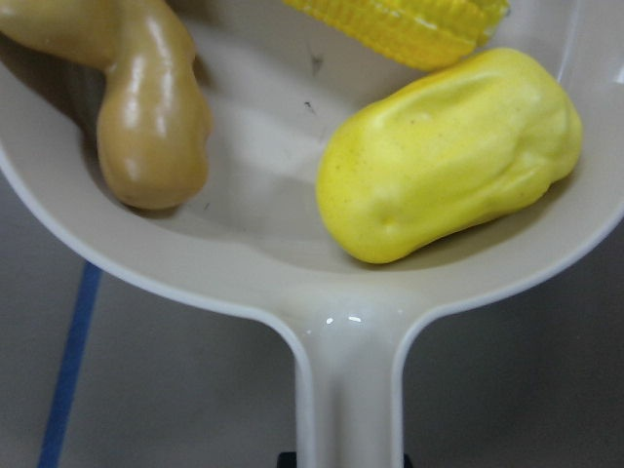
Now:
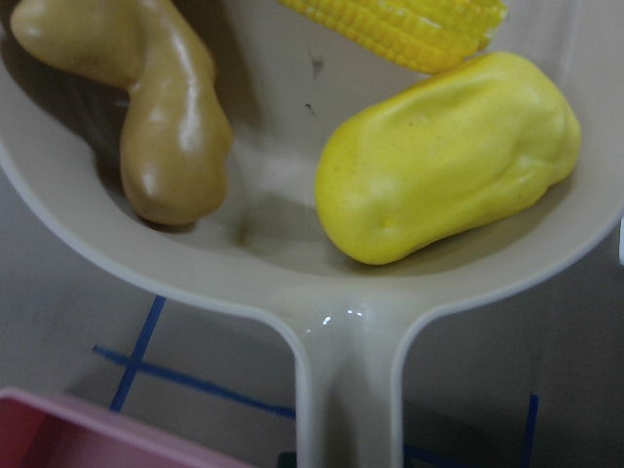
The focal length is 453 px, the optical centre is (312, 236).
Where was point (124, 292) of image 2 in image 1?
out of view
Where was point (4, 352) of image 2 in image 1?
out of view
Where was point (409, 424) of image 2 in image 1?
out of view
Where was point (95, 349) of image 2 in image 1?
out of view
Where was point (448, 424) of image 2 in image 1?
out of view
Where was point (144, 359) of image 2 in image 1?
out of view
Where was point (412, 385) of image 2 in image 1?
out of view
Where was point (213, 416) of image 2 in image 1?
out of view
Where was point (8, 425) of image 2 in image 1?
out of view
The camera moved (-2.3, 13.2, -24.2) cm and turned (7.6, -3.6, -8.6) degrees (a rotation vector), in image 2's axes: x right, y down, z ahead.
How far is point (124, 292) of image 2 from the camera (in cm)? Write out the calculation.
Same point in image 1: out of view, so can't triangulate
Depth by eye ≈ 42.7 cm
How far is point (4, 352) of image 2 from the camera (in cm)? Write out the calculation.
Same point in image 1: out of view, so can't triangulate
Depth by eye ≈ 39.6 cm
